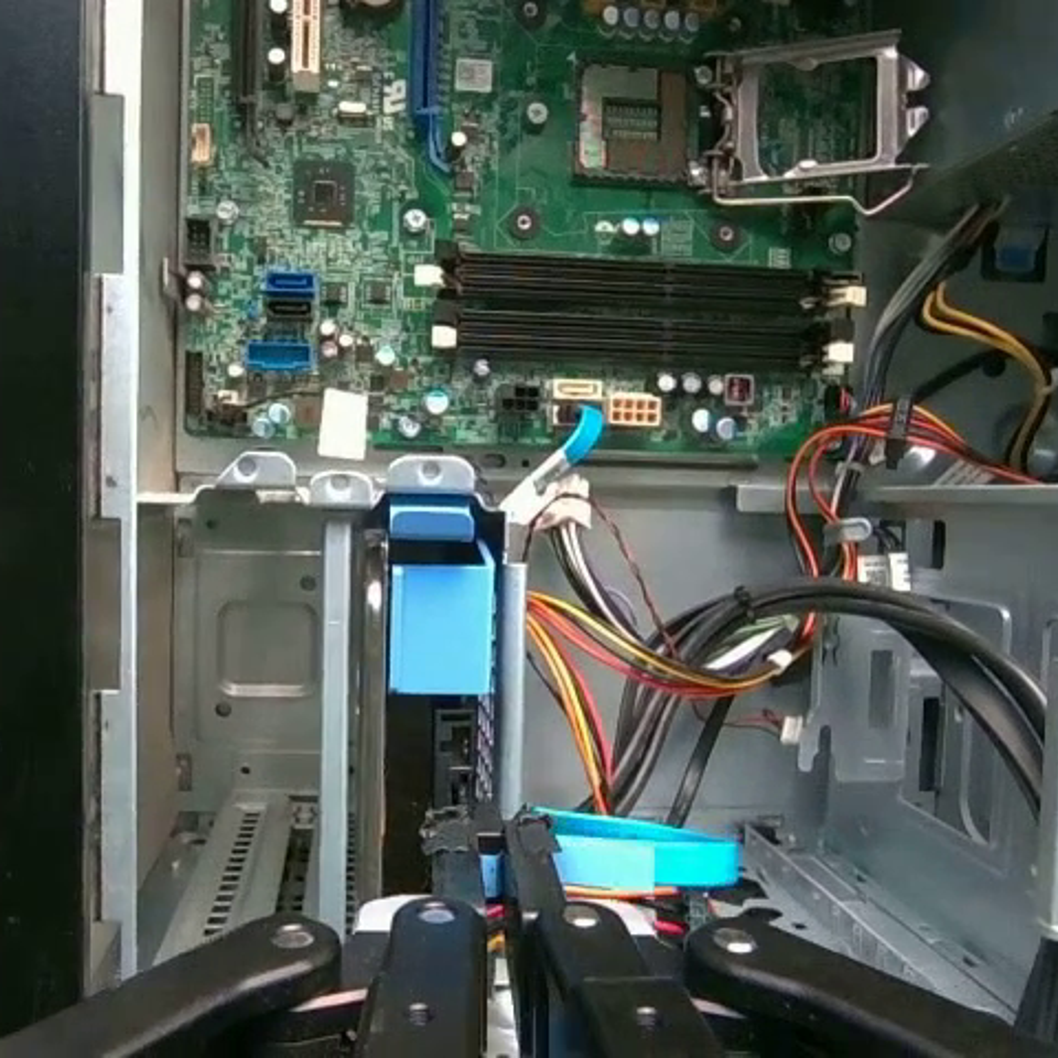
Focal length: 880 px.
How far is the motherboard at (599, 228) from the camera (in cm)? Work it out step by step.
Real span ≈ 24.1 cm
Edges: (186, 228), (854, 228)
Span in the image = 854 - 186 = 668 px
Depth = focal length * real span / span in the image = 880 * 24.1 / 668 = 31.7 cm
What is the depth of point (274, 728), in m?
0.328
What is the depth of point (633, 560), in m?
0.335
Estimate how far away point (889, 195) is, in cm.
30.4
